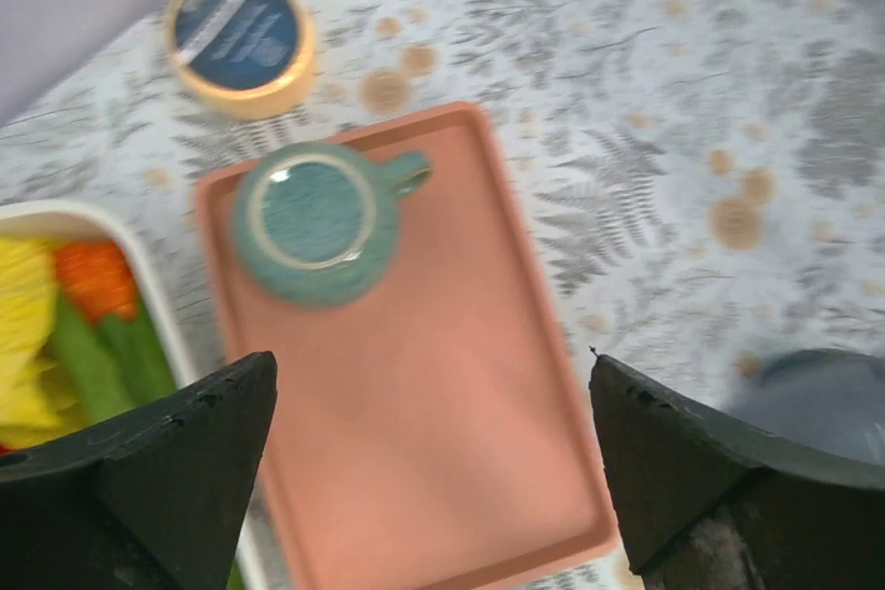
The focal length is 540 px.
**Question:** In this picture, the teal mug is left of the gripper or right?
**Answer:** Left, judging by the image.

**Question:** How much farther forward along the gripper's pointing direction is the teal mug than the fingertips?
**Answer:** Something like 15.5cm.

